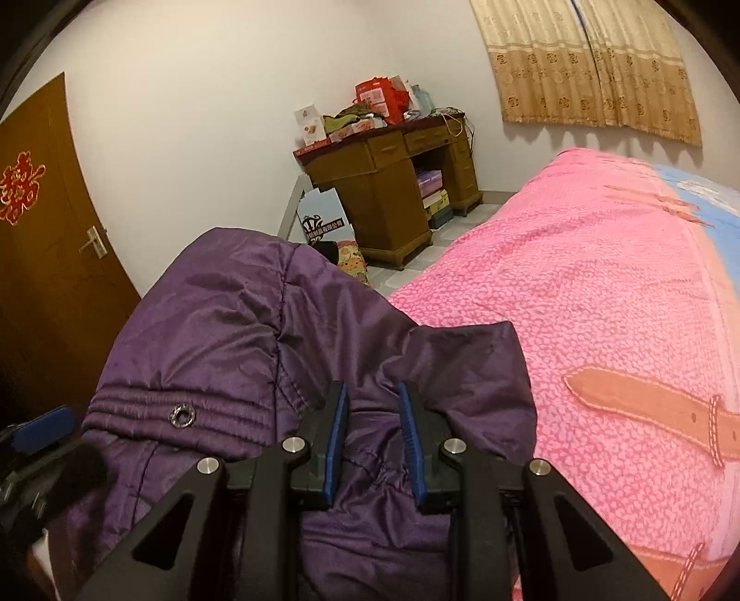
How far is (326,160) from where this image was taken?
1.389m

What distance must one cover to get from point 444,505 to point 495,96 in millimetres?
2270

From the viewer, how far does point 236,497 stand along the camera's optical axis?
0.200 feet

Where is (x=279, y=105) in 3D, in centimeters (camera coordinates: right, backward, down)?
(-57.5, -128.8, -128.1)

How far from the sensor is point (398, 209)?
1439 millimetres

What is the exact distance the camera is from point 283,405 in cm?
11.1

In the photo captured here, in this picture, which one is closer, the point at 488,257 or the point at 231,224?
the point at 488,257

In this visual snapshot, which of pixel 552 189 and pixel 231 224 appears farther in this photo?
pixel 231 224

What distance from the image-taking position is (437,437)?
81 mm

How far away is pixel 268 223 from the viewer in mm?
1507

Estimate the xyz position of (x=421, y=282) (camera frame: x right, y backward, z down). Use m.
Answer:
(0.050, -0.297, -0.037)

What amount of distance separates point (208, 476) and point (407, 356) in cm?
10.1

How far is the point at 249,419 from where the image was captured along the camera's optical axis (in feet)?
0.336

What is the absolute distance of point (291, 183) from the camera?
1.533 meters

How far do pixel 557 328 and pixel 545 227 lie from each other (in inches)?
7.97

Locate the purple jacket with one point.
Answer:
(240, 350)

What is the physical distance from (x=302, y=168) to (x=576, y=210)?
63.23 inches

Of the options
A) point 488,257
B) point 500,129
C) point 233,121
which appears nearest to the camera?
point 488,257

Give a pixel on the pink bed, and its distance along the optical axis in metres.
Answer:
(601,314), 0.191 metres
